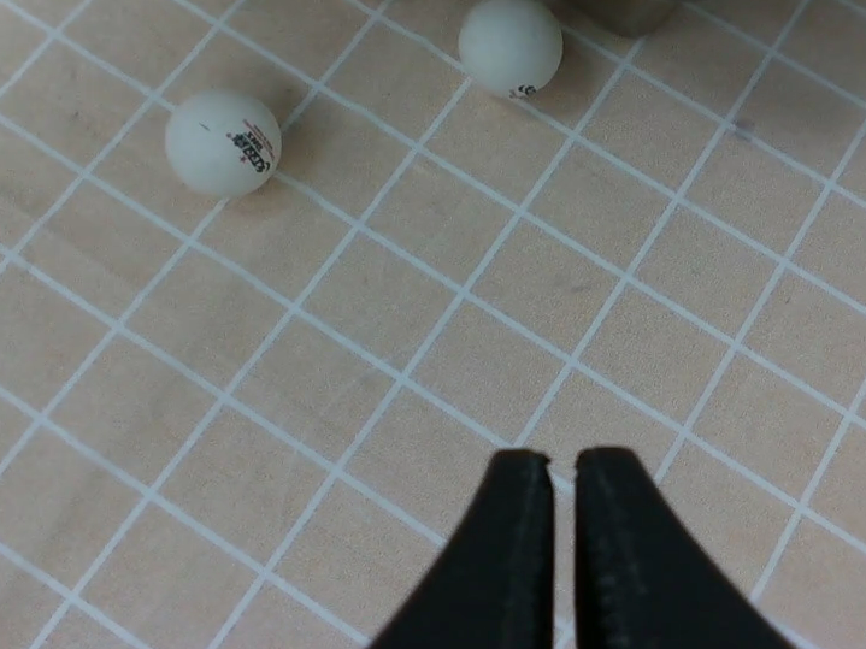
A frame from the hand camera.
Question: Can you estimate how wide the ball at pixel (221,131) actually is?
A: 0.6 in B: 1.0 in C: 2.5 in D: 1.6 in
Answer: D

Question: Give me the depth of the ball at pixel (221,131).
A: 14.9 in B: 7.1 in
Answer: A

